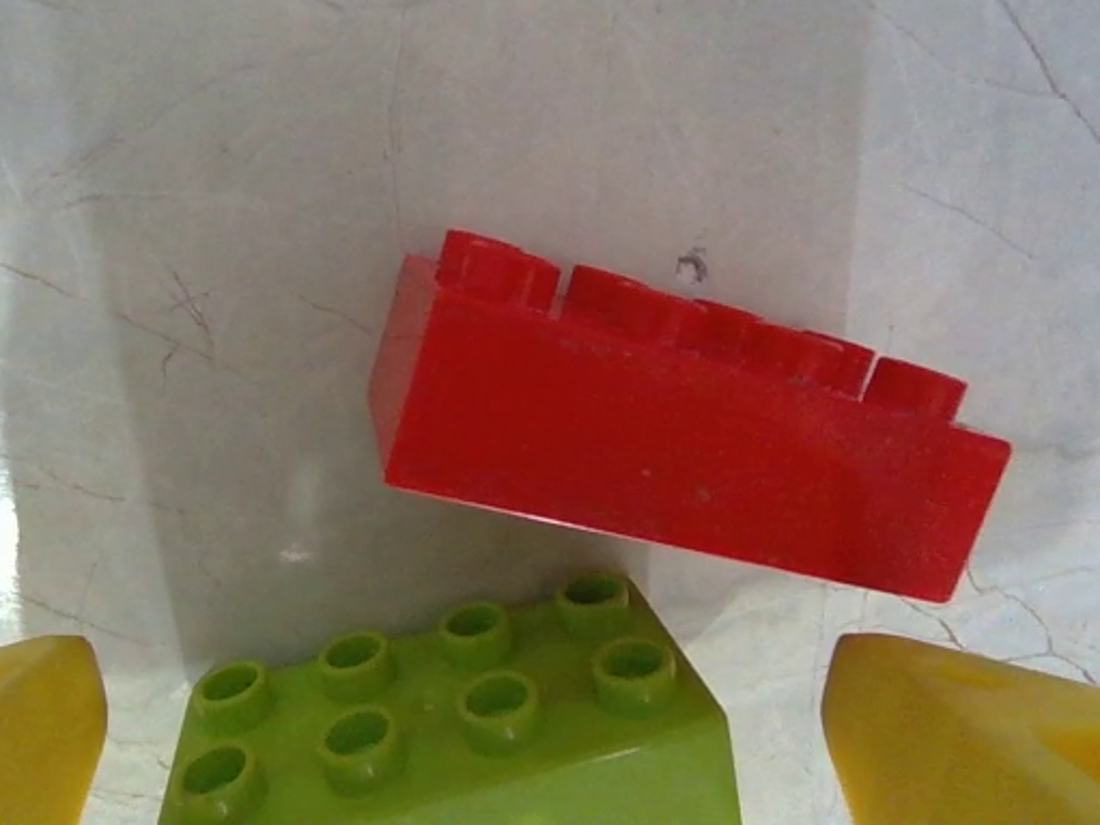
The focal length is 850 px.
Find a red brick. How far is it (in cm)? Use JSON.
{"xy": [683, 427], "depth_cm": 8.2}
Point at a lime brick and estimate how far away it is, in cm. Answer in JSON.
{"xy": [457, 750], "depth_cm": 9.4}
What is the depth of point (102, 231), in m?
0.10
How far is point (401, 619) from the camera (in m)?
0.12
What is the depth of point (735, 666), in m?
0.13
